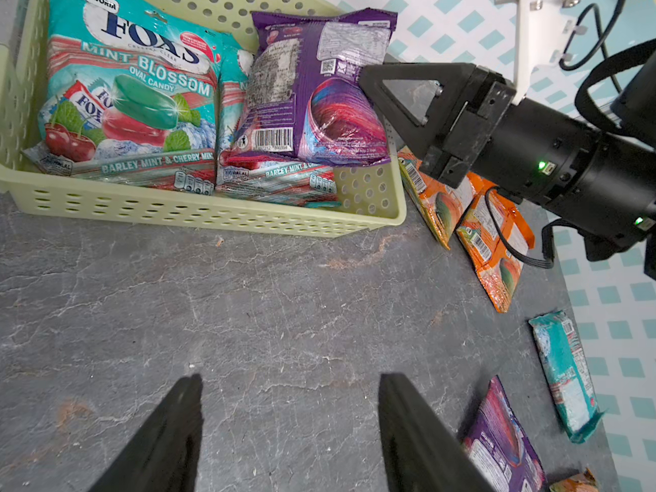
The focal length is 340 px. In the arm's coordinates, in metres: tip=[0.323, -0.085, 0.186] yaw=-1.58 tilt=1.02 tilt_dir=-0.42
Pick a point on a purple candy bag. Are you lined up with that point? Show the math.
Purple candy bag: at (312, 83)
Where the gripper would land if it went straight down: (145, 381)
Offset right in the picture ≈ 0.073 m
Offset up in the picture ≈ 0.199 m
Picture right, in the arm's axes = (cos(yaw), sin(yaw)) = (cos(-1.58), sin(-1.58)) = (-0.009, -1.000)
Picture up, in the arm's axes = (-sin(yaw), cos(yaw)) = (1.000, -0.009)
Move = offset right * picture right + offset up * picture up = 0.073 * (-0.009, -1.000) + 0.199 * (1.000, -0.009) = (0.198, -0.075) m
Target = tip + move = (0.323, -0.085) + (0.198, -0.075) = (0.521, -0.160) m
Distance to move = sqrt(0.198^2 + (-0.075)^2) = 0.212 m
Lined up (within 0.02 m)? 0.212 >= 0.02, so no
